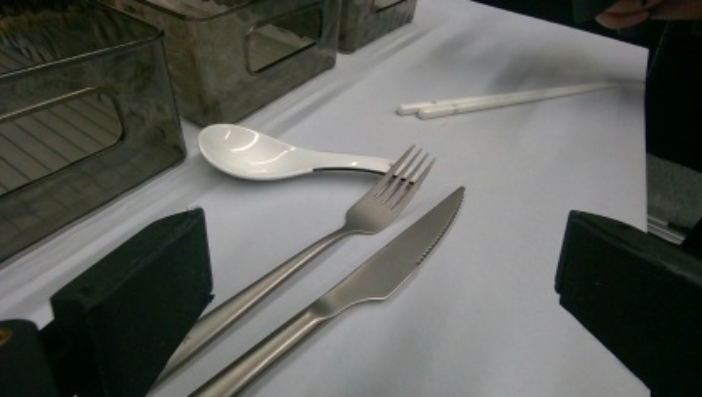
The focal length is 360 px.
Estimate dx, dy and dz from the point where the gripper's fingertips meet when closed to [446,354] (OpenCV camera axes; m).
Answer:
(0.033, 0.062, 0.045)

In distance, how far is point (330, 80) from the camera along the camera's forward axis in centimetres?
31.6

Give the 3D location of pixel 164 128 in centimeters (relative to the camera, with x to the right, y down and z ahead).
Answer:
(-10.4, -4.0, 20.0)

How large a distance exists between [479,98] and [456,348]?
229 millimetres

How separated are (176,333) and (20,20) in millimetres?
319

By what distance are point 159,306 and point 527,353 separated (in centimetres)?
16.0

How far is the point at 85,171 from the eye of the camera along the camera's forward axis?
0.172 m

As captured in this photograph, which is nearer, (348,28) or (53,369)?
(53,369)

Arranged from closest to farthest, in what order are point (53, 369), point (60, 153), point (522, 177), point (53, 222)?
1. point (53, 369)
2. point (53, 222)
3. point (60, 153)
4. point (522, 177)

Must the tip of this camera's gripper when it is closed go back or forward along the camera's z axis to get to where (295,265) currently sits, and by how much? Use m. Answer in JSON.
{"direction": "forward", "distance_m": 0.065}

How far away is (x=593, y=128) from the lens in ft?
1.027

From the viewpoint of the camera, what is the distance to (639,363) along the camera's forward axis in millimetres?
67

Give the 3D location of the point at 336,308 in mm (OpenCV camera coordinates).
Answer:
(-7, 51, 166)

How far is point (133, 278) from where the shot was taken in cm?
6.0

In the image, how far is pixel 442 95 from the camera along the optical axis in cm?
32.2

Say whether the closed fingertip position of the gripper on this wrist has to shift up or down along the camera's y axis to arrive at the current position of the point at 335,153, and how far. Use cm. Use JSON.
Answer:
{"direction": "up", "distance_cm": 3.9}

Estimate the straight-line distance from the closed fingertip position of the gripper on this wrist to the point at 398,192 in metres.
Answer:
0.111

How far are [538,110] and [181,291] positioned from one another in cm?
33.8

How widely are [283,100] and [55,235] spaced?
173 millimetres

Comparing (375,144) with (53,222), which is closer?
(53,222)

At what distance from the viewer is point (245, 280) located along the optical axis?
172 millimetres

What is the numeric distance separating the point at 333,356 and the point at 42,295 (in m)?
0.129

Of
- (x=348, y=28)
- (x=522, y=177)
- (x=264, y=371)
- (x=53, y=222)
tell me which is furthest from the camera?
(x=348, y=28)

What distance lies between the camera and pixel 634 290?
66mm

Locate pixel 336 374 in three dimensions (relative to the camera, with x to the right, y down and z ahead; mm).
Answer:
(-6, 72, 147)

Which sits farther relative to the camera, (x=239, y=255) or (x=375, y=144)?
(x=375, y=144)

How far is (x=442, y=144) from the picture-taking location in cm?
26.9
